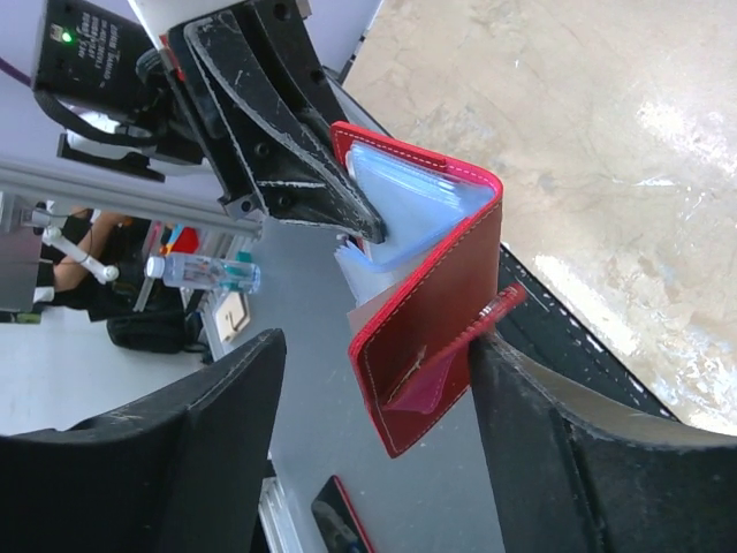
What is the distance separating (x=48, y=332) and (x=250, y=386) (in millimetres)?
3078

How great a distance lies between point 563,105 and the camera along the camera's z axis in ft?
1.334

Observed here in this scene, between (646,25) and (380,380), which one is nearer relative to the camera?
(380,380)

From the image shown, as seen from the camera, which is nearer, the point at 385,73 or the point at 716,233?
the point at 716,233

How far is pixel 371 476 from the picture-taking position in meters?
0.538

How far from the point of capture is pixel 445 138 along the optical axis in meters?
0.514

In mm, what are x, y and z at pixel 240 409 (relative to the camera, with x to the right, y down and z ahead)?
(-33, 30, 107)

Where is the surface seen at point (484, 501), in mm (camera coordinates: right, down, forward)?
(99, 203, 419)

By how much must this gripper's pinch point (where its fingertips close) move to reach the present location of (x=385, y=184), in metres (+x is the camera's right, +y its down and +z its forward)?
(0.004, -0.058, 0.035)

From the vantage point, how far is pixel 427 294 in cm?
13.0

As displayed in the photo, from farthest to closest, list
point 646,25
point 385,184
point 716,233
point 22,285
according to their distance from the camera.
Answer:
point 22,285
point 646,25
point 716,233
point 385,184

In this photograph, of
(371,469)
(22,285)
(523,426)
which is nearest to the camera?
(523,426)

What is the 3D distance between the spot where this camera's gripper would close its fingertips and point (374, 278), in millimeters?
83

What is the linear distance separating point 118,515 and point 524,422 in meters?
0.075

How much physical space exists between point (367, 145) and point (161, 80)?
0.493ft

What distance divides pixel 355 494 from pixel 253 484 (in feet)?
1.591

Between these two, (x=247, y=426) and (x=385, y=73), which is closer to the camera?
(x=247, y=426)

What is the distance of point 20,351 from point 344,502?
8.628 ft

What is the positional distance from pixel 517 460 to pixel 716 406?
28.4 cm

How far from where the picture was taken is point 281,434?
2.306ft

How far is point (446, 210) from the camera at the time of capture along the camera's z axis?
167mm

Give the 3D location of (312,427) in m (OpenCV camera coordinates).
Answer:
(-0.092, 0.205, 0.641)

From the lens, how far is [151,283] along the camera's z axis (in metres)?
1.514

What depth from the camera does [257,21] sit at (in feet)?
0.678

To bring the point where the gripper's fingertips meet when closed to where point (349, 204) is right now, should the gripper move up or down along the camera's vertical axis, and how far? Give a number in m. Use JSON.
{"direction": "up", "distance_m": 0.053}

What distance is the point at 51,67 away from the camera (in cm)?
22.3

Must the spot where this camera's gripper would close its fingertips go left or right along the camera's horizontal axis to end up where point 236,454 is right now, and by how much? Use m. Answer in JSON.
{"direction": "left", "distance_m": 0.032}
